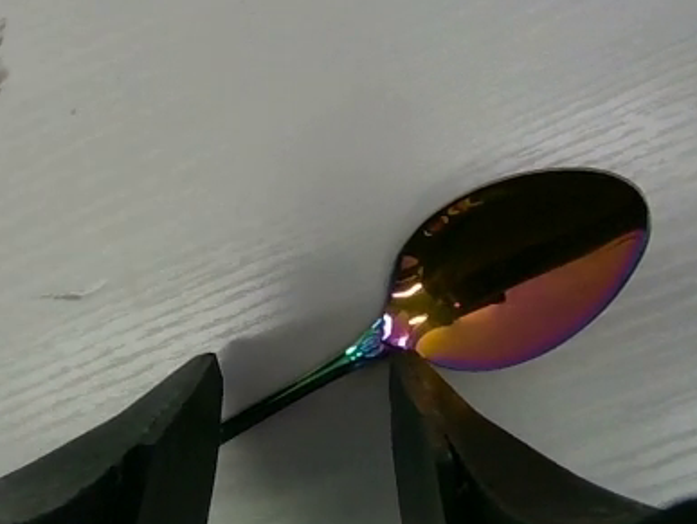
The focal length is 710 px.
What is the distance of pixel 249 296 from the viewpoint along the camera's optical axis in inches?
6.14

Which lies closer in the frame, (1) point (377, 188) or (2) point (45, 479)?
(2) point (45, 479)

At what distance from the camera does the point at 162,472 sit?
0.09 meters

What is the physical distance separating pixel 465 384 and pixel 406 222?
37 mm

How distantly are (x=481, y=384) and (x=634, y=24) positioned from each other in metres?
0.08

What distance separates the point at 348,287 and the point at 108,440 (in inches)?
2.73

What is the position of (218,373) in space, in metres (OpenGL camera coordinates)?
(-0.026, -0.022, -0.142)

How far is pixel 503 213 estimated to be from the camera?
5.69 inches

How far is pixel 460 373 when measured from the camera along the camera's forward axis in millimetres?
151

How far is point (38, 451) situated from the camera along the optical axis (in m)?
0.16

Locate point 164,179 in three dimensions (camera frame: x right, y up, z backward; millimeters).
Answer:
(-41, 18, -157)

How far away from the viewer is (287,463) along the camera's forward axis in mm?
156

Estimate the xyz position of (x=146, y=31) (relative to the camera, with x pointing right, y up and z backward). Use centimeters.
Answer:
(-4.5, 5.1, -15.7)

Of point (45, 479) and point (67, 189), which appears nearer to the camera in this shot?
point (45, 479)

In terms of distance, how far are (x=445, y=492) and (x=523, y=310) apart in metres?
0.07

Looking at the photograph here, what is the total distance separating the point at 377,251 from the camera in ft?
0.50

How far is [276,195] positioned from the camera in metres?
0.15

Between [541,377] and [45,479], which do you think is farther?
[541,377]

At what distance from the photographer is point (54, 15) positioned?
15.9cm

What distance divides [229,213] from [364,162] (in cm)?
3.1
